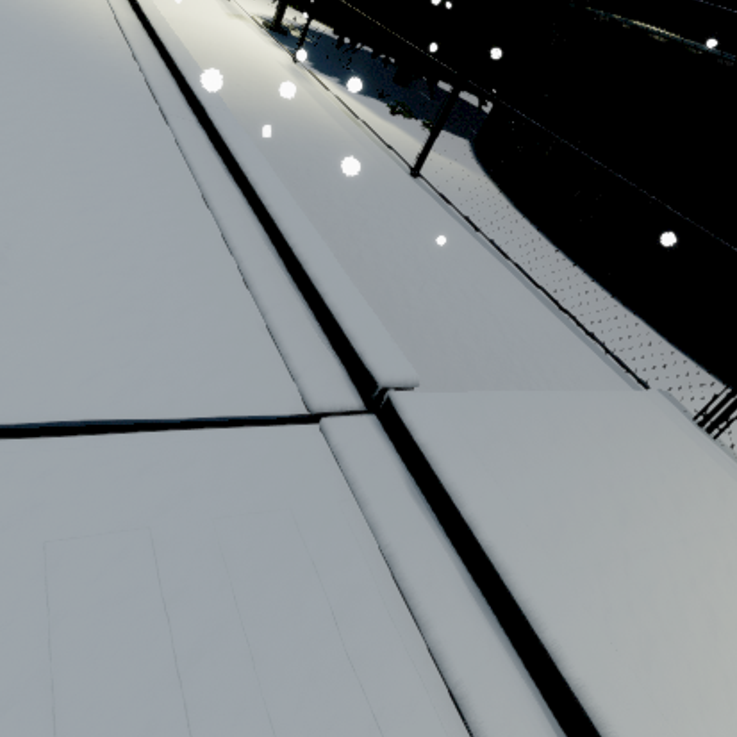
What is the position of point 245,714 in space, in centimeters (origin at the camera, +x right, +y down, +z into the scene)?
(-45, 123, 217)

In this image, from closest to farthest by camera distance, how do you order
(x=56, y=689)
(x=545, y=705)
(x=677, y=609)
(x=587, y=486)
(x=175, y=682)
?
(x=56, y=689), (x=175, y=682), (x=545, y=705), (x=677, y=609), (x=587, y=486)

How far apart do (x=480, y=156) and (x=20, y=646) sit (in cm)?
1116

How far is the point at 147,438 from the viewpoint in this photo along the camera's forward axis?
283 centimetres

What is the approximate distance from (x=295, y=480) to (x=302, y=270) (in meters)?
1.89

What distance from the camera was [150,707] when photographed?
204cm

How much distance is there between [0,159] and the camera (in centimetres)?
407

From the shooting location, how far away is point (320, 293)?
13.6ft

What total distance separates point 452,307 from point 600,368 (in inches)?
60.5

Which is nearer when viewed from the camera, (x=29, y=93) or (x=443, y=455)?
(x=443, y=455)

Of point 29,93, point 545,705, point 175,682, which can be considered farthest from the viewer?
point 29,93

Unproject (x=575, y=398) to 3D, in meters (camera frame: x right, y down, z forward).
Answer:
(1.58, 0.21, 4.59)

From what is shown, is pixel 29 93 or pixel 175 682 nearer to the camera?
pixel 175 682

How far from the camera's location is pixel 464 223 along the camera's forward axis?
7474 mm

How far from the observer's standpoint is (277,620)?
8.11 feet

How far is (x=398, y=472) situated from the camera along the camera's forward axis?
3.37 metres

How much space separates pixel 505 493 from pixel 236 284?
2.36m

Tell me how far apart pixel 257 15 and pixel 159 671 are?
53.3 feet

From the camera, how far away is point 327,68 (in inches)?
482

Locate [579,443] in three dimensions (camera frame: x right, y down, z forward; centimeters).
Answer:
(143, 49, 411)

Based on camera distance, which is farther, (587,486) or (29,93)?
(29,93)

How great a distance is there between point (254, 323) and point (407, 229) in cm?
308

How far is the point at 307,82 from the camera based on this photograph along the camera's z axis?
10247mm
